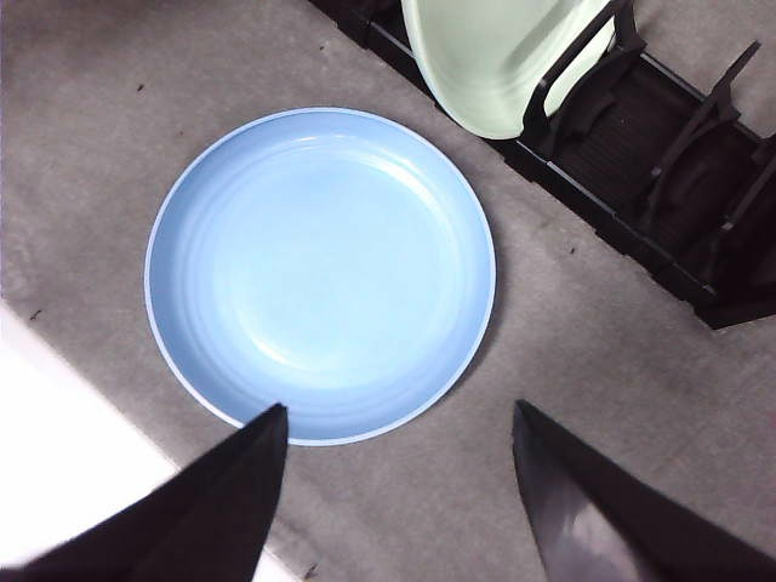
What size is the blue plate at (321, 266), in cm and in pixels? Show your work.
Actual span ≈ 20.1 cm
Edge pixels: (146, 276), (494, 276)
Span in the image = 494 - 146 = 348 px
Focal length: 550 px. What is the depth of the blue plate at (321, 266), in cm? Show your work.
Distance from the camera = focal length · actual span / span in the image = 550 · 20.1 / 348 = 31.8 cm
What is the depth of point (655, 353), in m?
0.338
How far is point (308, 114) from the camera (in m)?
0.341
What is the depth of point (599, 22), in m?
0.301
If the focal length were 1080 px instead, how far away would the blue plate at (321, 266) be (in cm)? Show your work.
Distance from the camera = focal length · actual span / span in the image = 1080 · 20.1 / 348 = 62.4 cm
